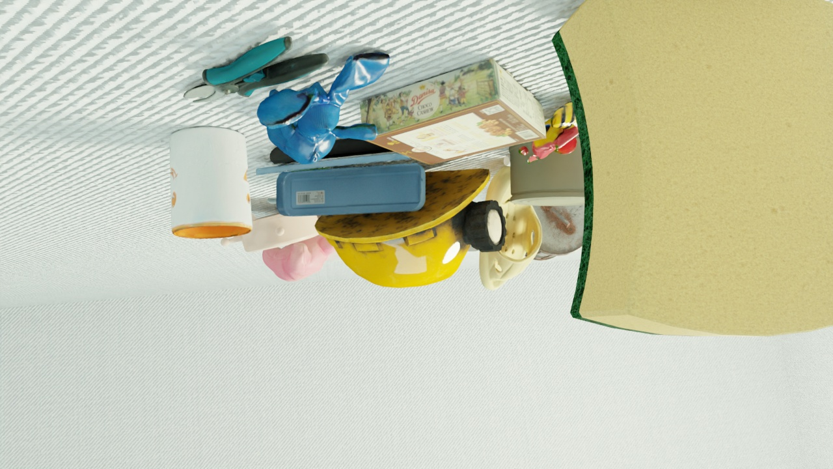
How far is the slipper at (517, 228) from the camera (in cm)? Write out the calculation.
Opposite edges: (507, 166), (493, 290)
Actual size parallel to the image plane: about 19.6 cm
Size in the image = sqrt((507 - 493)^2 + (290 - 166)^2) = 125 px
Focal length: about 600 px
Depth = focal length * actual size / size in the image = 600 * 19.6 / 125 = 94.1 cm
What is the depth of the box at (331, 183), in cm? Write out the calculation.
Opposite edges: (276, 188), (425, 183)
Actual size parallel to the image plane: about 18.3 cm
Size in the image = sqrt((425 - 276)^2 + (188 - 183)^2) = 149 px
Depth = focal length * actual size / size in the image = 600 * 18.3 / 149 = 73.7 cm
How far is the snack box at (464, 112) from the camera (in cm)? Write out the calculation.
Opposite edges: (370, 141), (536, 100)
Actual size parallel to the image plane: about 17.4 cm
Size in the image = sqrt((536 - 370)^2 + (141 - 100)^2) = 171 px
Depth = focal length * actual size / size in the image = 600 * 17.4 / 171 = 61.1 cm
